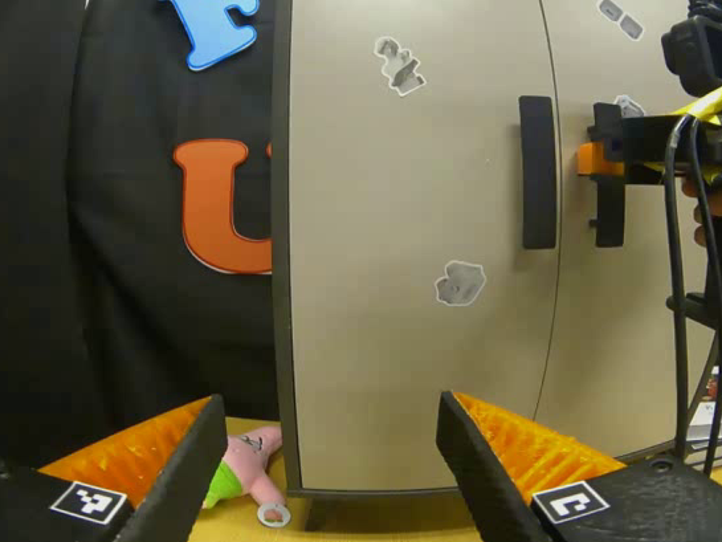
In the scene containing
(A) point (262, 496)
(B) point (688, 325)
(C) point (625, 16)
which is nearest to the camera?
(C) point (625, 16)

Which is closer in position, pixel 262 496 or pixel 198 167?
pixel 262 496

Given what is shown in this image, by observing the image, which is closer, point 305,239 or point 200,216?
point 305,239

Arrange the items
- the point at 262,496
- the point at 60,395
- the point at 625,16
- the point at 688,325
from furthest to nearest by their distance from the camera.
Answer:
the point at 60,395 > the point at 262,496 > the point at 688,325 > the point at 625,16

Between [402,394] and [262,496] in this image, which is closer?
[402,394]

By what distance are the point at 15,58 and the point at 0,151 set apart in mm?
190

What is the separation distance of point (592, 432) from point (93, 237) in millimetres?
909

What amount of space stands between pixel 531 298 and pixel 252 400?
690 mm

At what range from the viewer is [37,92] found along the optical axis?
527mm

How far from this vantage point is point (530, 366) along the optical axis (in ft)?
1.260

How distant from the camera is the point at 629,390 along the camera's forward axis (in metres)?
0.392

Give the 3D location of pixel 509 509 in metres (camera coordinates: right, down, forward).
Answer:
(0.034, 0.064, 0.079)

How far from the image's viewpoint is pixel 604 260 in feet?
1.171

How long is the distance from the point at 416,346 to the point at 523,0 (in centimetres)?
38.6

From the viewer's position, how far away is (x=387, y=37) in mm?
315

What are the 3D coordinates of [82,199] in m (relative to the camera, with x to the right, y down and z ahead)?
(-0.556, -0.145, 0.704)

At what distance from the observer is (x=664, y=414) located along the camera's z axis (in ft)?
1.317

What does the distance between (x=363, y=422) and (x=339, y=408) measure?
30mm

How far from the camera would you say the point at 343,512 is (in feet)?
1.651

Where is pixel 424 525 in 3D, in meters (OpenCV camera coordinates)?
(0.089, 0.398, 0.477)

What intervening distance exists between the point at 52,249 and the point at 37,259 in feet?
0.135

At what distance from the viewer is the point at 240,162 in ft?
2.414

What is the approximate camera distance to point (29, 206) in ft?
1.860
